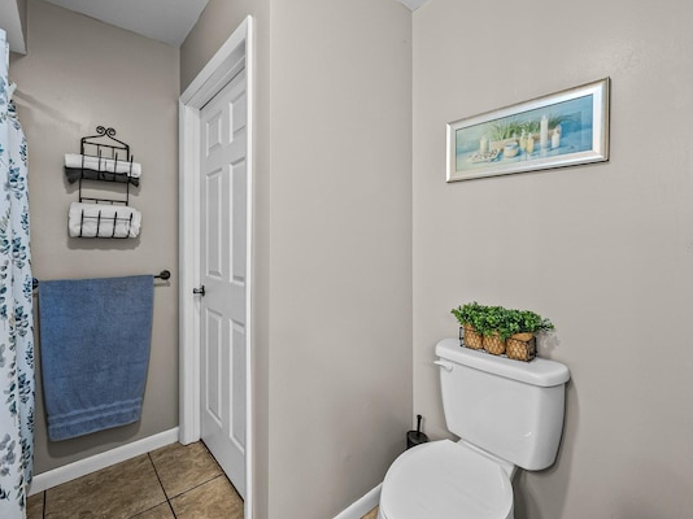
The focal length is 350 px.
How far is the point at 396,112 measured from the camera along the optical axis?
1645 millimetres

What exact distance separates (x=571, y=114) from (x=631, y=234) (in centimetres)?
44

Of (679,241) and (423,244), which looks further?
(423,244)

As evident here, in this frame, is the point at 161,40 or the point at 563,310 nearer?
the point at 563,310

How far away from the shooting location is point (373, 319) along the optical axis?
158 cm

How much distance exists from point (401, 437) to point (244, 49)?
1.87 metres

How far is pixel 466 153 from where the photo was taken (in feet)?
5.03

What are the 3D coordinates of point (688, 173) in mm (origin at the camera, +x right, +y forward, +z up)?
(973, 1073, 251)

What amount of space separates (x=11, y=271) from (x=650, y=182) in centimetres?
204

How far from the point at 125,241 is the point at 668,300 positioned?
2.27m

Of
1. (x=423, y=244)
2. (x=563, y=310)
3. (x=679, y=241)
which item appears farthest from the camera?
(x=423, y=244)

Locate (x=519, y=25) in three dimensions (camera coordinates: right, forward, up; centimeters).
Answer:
(66, 137, 90)

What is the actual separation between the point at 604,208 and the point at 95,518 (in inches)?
91.7

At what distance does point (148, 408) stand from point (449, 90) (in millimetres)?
2290

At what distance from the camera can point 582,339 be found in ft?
4.21

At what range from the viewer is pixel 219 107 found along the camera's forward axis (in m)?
1.74

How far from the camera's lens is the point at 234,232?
63.8 inches

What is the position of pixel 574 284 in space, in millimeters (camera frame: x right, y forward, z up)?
(786, 1292, -85)

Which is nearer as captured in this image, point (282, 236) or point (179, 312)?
point (282, 236)

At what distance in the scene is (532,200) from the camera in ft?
4.47

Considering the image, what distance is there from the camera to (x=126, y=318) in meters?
1.77

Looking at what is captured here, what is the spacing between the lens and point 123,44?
1765 millimetres

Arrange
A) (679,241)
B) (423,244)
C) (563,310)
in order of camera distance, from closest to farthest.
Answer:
(679,241) < (563,310) < (423,244)
